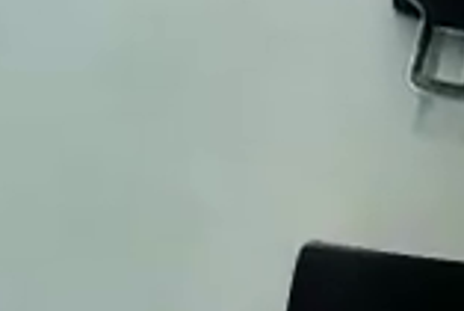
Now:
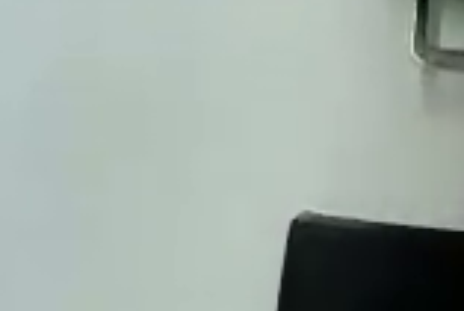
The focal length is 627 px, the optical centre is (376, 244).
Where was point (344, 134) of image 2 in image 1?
[358, 168]
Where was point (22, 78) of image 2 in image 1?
[77, 95]
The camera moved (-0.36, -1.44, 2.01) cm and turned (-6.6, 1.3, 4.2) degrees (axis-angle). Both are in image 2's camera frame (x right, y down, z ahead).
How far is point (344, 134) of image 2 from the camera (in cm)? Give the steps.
In image 1: (358, 168)
Lens distortion: small
With the camera's turn undone = (358, 168) rotated by (6.6, -1.3, -4.2) degrees = (335, 95)
Parallax in y = 95 - 134 = -39 px
Pixels from centre = 95 - 244 = -149 px
Depth = (focal length × move down - pixels from centre × move ahead) / parallax = (627 × (-1.44) - (-149) × 2.01) / (-39) = (-902.88 - (-299.49)) / (-39) = -603.39 / (-39) = 15.5 cm
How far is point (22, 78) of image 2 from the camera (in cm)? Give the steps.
In image 1: (77, 95)
Lens distortion: too large to triangulate
Depth by eye ≈ 16.1 cm
